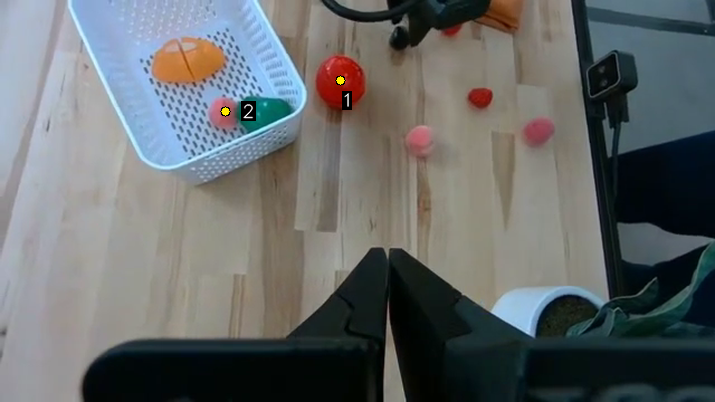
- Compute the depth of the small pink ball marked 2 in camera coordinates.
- About 14.5 in
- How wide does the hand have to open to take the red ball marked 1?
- About 2.1 in
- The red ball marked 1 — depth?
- About 15.1 in
